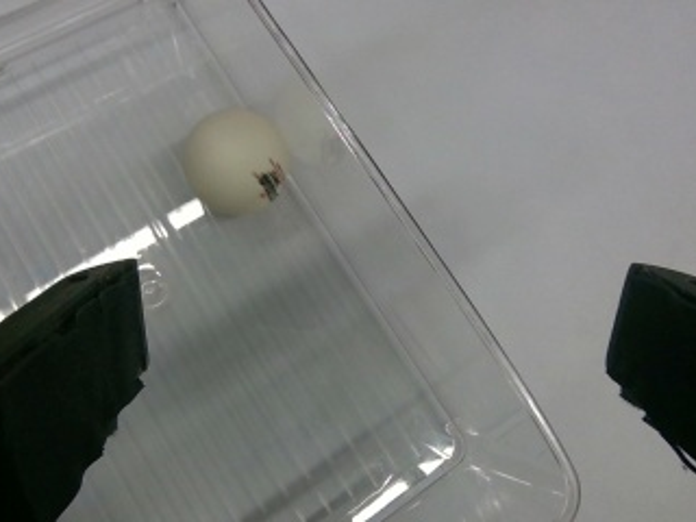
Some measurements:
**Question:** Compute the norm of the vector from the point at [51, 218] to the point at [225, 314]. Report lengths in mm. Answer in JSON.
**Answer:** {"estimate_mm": 83}

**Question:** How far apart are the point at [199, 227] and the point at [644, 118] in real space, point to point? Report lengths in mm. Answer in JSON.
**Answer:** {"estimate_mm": 223}

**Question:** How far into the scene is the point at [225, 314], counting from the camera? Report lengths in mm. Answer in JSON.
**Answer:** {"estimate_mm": 194}

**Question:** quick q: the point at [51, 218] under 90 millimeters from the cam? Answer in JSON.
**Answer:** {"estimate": false}

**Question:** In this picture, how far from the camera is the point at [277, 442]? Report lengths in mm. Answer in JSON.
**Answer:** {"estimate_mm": 187}

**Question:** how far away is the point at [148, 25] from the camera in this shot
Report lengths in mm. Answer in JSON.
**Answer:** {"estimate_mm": 214}

